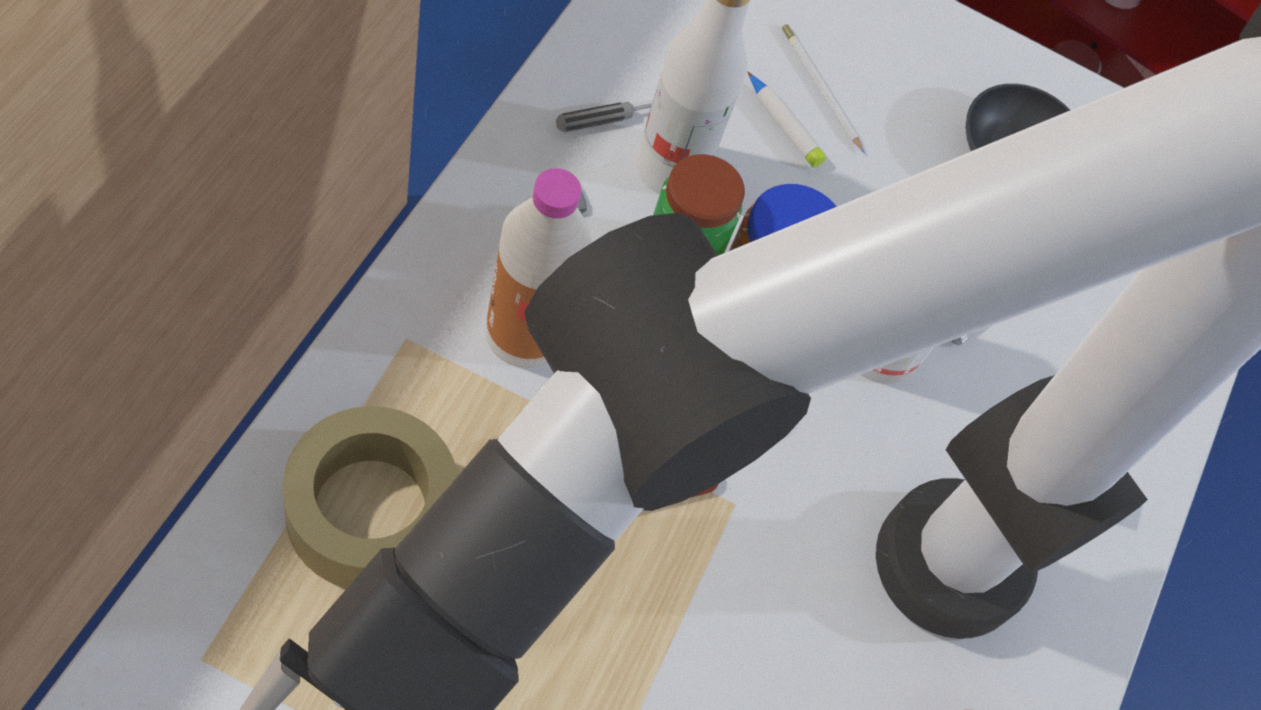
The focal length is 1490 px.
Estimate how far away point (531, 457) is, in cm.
59.8
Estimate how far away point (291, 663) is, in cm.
60.7
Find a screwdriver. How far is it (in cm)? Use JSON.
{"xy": [597, 115], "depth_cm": 120.4}
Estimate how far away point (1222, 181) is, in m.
0.53
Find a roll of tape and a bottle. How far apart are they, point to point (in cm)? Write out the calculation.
Roll of tape: at (346, 449), depth ≈ 101.9 cm
Bottle: at (531, 261), depth ≈ 97.9 cm
Offset in the image plane ≈ 18.1 cm
Depth offset = 101.9 - 97.9 = 4.0 cm
Straight-line distance = √(offset in the image plane² + depth offset²) = √(18.1² + 4.0²) = 18.5 cm
